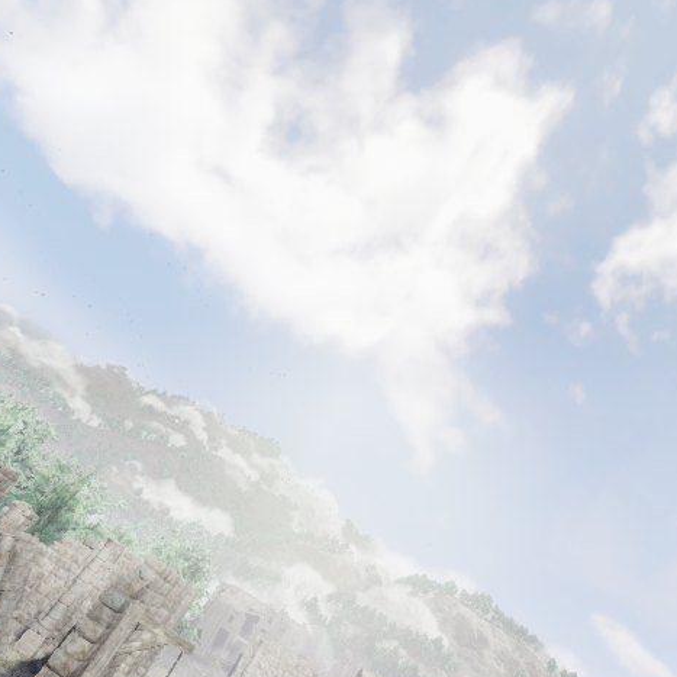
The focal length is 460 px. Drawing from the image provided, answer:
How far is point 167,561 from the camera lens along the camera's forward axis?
1213 inches

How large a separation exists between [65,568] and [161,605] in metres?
8.23

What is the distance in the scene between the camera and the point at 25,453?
39719mm

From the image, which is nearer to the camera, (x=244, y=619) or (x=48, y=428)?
(x=48, y=428)

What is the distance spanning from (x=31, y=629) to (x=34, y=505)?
9.87 meters

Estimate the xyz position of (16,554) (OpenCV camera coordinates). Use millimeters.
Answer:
(-14007, 9533, 20046)

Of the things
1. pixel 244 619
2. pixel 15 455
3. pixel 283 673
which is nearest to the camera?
pixel 283 673

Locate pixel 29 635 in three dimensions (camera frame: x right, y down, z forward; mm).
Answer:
(-14936, 14518, 21995)

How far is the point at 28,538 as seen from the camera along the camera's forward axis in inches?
818

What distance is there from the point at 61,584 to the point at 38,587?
107cm

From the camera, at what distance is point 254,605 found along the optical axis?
2844 inches

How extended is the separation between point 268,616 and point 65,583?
58.7 meters

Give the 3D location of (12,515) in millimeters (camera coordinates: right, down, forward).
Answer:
(-17538, 9673, 24915)

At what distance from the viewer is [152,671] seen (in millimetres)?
42515

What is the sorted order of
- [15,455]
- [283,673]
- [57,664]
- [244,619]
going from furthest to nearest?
[244,619]
[15,455]
[283,673]
[57,664]

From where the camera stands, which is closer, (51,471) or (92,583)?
(92,583)

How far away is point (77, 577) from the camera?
78.5ft

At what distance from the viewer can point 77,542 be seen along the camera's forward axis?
82.6 ft

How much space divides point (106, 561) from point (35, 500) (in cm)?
925

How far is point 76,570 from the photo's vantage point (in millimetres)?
24251

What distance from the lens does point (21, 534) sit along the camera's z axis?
20.4m

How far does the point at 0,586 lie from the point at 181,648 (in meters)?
15.9

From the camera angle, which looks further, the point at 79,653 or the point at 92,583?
the point at 92,583
